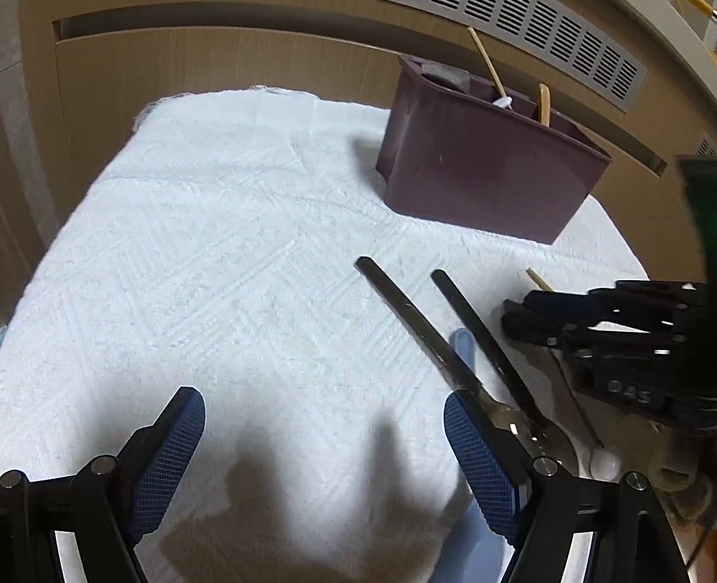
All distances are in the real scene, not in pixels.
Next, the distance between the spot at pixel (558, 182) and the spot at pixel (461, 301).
14 cm
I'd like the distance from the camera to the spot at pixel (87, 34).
24 cm
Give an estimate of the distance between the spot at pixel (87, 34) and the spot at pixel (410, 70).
37 cm
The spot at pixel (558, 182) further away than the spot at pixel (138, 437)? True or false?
true
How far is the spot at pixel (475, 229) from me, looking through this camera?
28 cm
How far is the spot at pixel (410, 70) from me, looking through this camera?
21 cm
